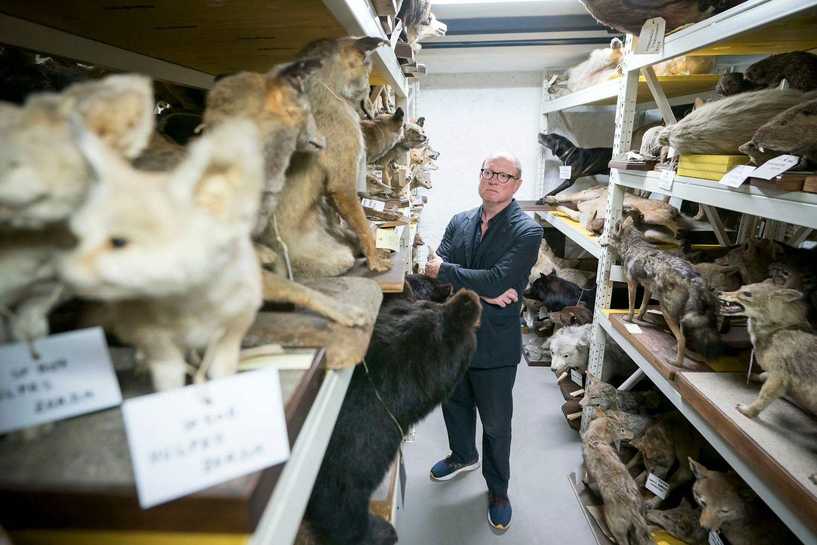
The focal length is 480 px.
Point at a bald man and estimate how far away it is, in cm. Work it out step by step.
Pixel: (501, 286)
Edge pixels: (491, 525), (497, 152)
Size in pixels = √((497 - 491)² + (525 - 152)²) = 373 px
Physical size ≈ 169.6 cm
Distance from the camera = focal length · physical size / size in pixels = 480 · 169.6 / 373 = 218.3 cm
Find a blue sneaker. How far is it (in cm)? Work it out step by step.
Pixel: (452, 468)
Edge pixels: (432, 472), (479, 462)
Size in pixels = √((479 - 432)² + (472 - 462)²) = 48 px
Physical size ≈ 24.2 cm
Distance from the camera = focal length · physical size / size in pixels = 480 · 24.2 / 48 = 242.0 cm
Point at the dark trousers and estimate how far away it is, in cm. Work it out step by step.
Pixel: (492, 417)
Edge pixels: (481, 368), (490, 491)
Size in pixels = √((490 - 481)² + (491 - 368)²) = 123 px
Physical size ≈ 56.9 cm
Distance from the camera = focal length · physical size / size in pixels = 480 · 56.9 / 123 = 222.0 cm
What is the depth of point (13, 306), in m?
0.729
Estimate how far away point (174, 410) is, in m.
0.696
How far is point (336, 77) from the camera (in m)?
1.123
